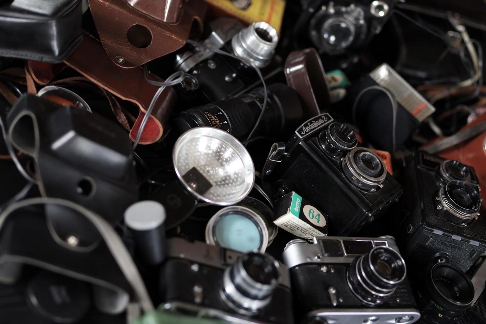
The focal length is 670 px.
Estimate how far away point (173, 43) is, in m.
0.703
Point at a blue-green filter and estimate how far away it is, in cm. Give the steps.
Position in the image: (237, 229)
Edges: (206, 225), (267, 235)
Size in the image = sqrt((267 - 206)^2 + (235 - 225)^2) = 62 px
Actual size ≈ 6.1 cm
Depth = focal length * actual size / size in the image = 670 * 6.1 / 62 = 65.9 cm
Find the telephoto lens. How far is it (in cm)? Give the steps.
Position in the image: (248, 113)
Edges: (174, 120), (302, 108)
Size in the image = sqrt((302 - 174)^2 + (120 - 108)^2) = 129 px
Actual size ≈ 13.9 cm
Depth = focal length * actual size / size in the image = 670 * 13.9 / 129 = 72.2 cm
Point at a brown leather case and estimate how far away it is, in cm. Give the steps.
Position in the image: (116, 85)
Edges: (30, 61), (168, 115)
Size in the image = sqrt((168 - 30)^2 + (115 - 61)^2) = 148 px
Actual size ≈ 15.2 cm
Depth = focal length * actual size / size in the image = 670 * 15.2 / 148 = 68.8 cm
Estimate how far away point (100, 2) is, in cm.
67.2
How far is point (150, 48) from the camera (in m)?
0.699
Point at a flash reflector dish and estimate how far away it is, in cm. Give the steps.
Position in the image: (214, 166)
Edges: (179, 138), (248, 193)
Size in the image = sqrt((248 - 179)^2 + (193 - 138)^2) = 88 px
Actual size ≈ 8.7 cm
Depth = focal length * actual size / size in the image = 670 * 8.7 / 88 = 66.2 cm
